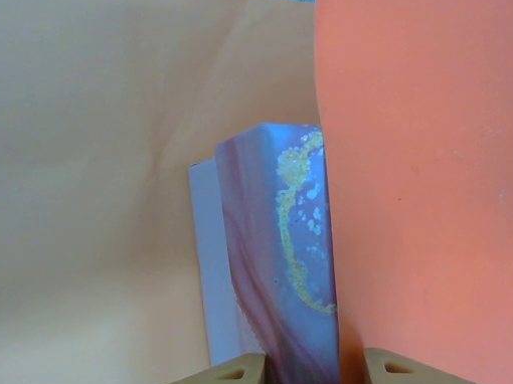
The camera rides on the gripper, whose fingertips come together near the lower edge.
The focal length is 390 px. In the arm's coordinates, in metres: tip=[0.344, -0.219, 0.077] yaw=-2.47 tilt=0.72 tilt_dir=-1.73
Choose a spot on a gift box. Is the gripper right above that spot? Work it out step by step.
Gift box: pixel (282, 278)
Going straight down, the gripper lands at: (312, 368)
Gap right in the image: about -0.013 m
Gap up in the image: about 0.023 m
Image right, in the arm's axes = (cos(yaw), sin(yaw)) = (cos(-2.47), sin(-2.47)) = (-0.783, -0.622)
Image up, in the arm's axes = (-sin(yaw), cos(yaw)) = (0.622, -0.783)
Move = gap right * image right + gap up * image up = -0.013 * (-0.783, -0.622) + 0.023 * (0.622, -0.783) = (0.024, -0.010) m
Target = tip + move = (0.344, -0.219) + (0.024, -0.010) = (0.368, -0.229) m
Distance to move = sqrt(0.024^2 + (-0.010)^2) = 0.026 m
Lined up (within 0.02 m)? 0.026 >= 0.02, so no
